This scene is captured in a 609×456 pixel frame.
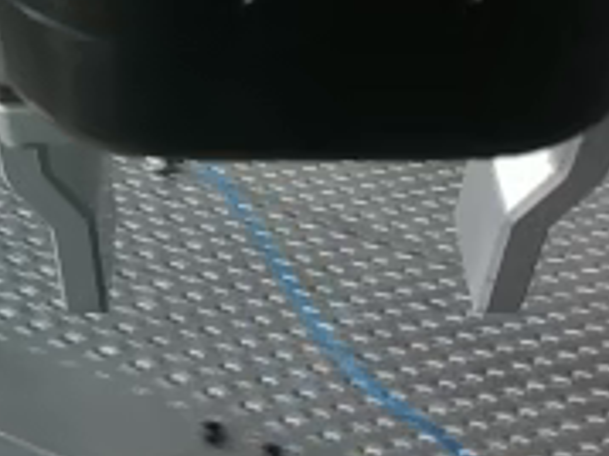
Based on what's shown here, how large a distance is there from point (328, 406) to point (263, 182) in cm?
19.2

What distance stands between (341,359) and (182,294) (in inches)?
3.67

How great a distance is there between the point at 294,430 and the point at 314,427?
0.40 inches

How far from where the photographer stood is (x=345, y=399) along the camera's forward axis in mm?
504

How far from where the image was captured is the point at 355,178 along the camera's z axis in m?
0.665

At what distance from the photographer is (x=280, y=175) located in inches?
25.86

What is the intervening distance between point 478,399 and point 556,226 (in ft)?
0.550

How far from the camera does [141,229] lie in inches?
23.35

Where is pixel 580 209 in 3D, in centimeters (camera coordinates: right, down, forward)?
(17.2, -1.2, 66.6)

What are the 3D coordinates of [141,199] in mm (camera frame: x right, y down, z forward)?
(-99, -18, 618)

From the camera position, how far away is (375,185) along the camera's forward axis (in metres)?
0.660

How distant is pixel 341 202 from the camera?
641mm

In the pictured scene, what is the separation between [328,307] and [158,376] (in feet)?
0.349

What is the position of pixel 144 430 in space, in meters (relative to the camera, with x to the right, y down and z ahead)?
(-0.073, 0.093, 0.470)

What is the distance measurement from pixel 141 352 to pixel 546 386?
203 millimetres

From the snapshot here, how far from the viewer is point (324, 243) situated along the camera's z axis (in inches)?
23.80

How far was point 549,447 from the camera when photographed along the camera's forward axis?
1.630ft

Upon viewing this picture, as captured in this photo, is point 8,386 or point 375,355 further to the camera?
point 375,355

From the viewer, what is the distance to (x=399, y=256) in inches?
23.76
